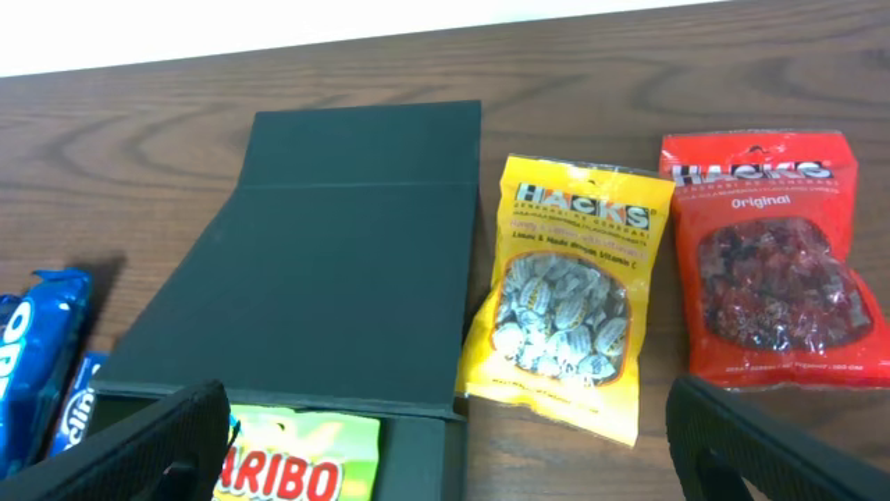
Operator: Sweeping a vertical line from the image's left edge toward its right, would it reach the red snack packet located at column 786, row 324 before the lid?
[A] yes
[B] no
Robot: B
Operator: If the red snack packet located at column 786, row 324 tows the yellow packet located at column 558, row 331 behind it, which way is the pair heading in the image, right or left?
[A] left
[B] right
Robot: B
Operator: After spinning the image half a turn, is the lid on the right-hand side?
[A] yes
[B] no
Robot: A
Operator: I want to add a text label beside the yellow packet located at column 558, row 331 on its side facing the gripper. Should it go to the right or left of the yellow packet located at column 558, row 331?
[A] right
[B] left
Robot: B
